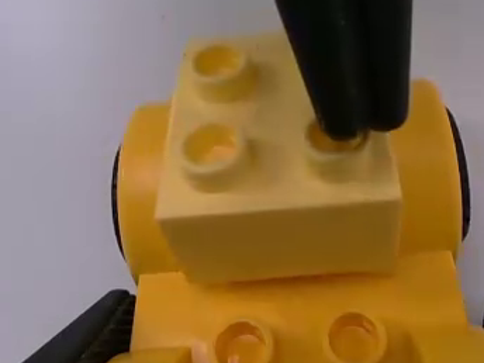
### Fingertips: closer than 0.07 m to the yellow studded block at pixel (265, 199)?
yes

